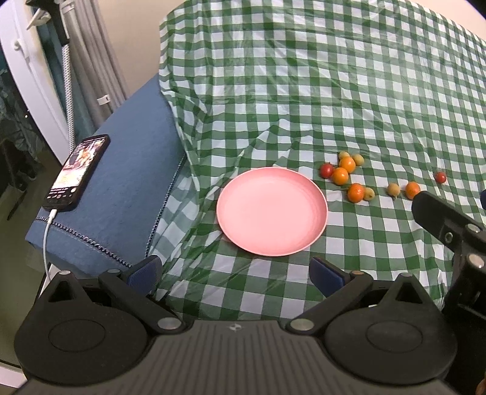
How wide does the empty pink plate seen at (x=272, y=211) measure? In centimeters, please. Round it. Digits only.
20
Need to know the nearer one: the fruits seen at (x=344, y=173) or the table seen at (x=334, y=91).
fruits
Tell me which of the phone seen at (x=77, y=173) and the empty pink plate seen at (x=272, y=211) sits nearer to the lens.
phone
